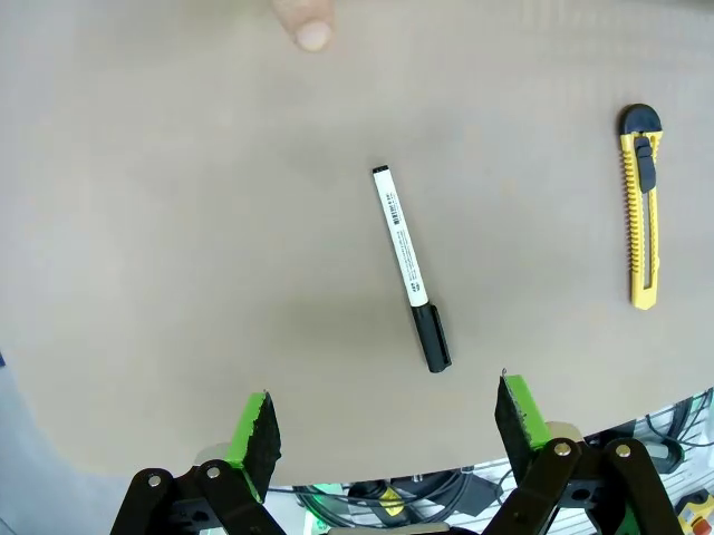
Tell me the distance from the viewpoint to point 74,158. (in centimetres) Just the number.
24.0

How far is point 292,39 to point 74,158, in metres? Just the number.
0.181

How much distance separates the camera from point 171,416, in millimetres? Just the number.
297

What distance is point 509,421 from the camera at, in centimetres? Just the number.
12.4

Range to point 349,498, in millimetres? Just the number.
460

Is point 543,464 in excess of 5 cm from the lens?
Yes

